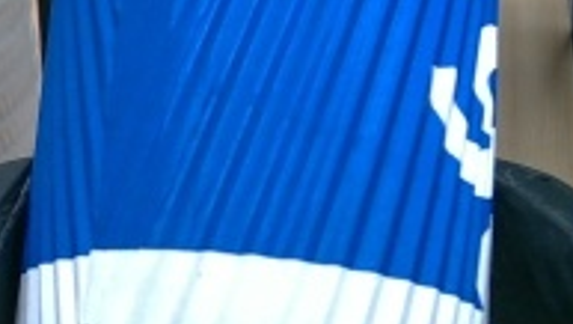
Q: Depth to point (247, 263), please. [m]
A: It's roughly 0.060 meters from the lens.
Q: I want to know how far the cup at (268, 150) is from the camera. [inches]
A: I'd say 2.4 inches.
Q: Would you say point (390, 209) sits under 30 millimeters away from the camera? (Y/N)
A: N
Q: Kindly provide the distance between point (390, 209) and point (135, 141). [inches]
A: Best guess: 1.0 inches.
